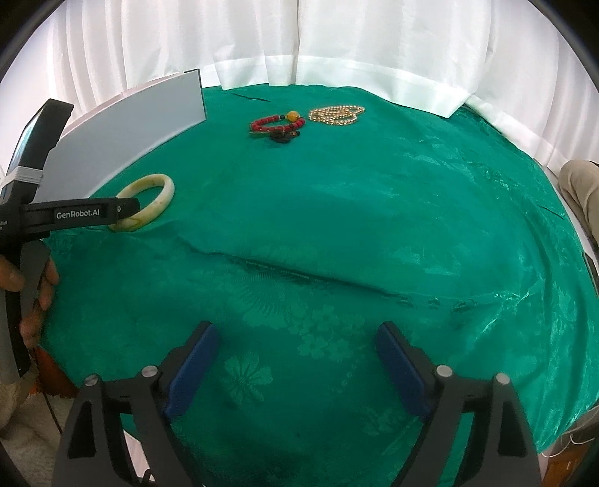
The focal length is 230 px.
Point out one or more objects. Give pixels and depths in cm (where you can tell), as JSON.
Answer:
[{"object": "gold strand", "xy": [337, 114]}, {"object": "green cloth", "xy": [412, 210], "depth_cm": 16.5}, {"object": "red bracelet", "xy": [277, 124]}]

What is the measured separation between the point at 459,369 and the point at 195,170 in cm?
26.7

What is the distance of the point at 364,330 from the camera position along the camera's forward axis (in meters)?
0.109

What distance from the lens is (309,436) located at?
7.8cm

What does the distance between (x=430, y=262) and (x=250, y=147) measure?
212mm

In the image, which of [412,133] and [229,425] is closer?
[229,425]

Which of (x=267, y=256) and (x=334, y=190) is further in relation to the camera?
(x=334, y=190)

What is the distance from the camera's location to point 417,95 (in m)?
0.372

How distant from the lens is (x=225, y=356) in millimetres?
100

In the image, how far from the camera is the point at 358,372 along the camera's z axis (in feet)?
0.316

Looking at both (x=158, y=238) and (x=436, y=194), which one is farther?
(x=436, y=194)

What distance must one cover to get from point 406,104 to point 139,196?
0.544 metres

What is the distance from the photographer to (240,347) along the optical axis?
0.103 meters

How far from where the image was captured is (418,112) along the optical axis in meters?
0.378

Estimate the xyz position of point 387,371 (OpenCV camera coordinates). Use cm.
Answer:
(4.0, 4.9, 8.8)

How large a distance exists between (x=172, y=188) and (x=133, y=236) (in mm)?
58

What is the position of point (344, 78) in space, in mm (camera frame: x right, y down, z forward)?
(119, -455, 435)

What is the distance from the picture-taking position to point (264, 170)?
19.7 cm
